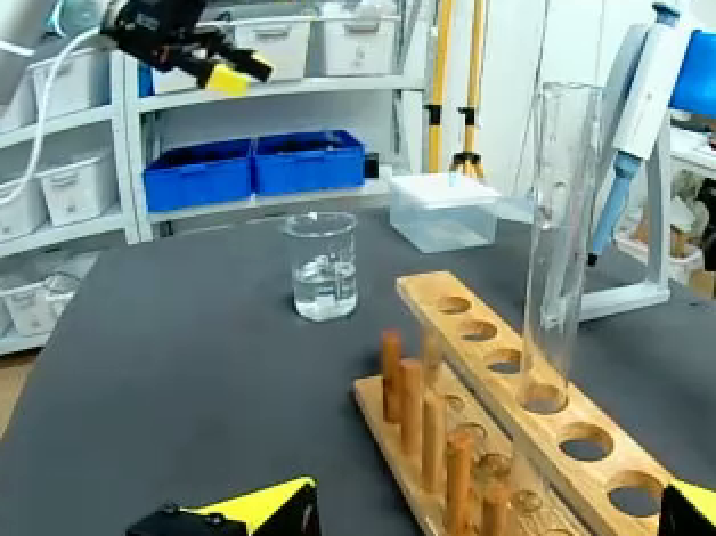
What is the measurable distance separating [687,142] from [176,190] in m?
2.144

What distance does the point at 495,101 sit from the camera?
241.7 centimetres

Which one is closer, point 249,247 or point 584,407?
point 584,407

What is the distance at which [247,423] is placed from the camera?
31.1 centimetres

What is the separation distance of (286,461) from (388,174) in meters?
1.781

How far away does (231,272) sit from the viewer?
552 mm

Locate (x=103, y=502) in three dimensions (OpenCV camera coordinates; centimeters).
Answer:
(-17.0, 13.4, 24.5)

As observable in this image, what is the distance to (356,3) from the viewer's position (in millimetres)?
1596

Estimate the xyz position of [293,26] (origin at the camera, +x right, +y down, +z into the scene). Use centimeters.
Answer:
(-27.3, -83.2, 152.7)

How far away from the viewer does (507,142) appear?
2517mm

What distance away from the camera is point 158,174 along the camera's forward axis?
1.643 m

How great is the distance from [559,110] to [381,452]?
0.220m

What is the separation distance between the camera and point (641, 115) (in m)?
0.274

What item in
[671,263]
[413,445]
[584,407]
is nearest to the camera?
[584,407]

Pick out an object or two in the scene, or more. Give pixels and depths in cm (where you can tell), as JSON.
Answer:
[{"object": "wooden rack", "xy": [516, 514]}, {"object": "pipette", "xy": [635, 94], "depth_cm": 27.5}, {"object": "beaker", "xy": [322, 265]}, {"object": "test tube", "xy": [555, 231], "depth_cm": 14.7}]

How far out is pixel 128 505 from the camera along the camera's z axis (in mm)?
244

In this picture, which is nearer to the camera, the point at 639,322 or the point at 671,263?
the point at 639,322

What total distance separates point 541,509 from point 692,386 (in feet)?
0.616
